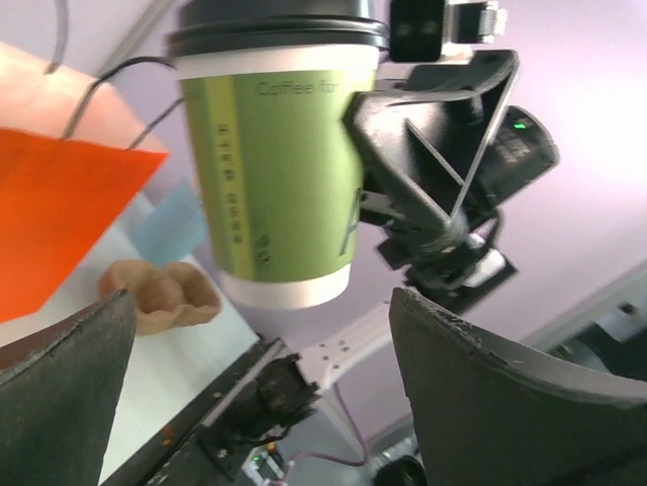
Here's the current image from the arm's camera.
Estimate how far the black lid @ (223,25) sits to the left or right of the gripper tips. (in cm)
Left: 1.3 centimetres.
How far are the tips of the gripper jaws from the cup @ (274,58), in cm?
8.2 centimetres.
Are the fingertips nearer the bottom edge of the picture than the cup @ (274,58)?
Yes.
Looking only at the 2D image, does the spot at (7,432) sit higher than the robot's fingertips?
No.
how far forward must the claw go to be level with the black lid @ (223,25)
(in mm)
73 millimetres.
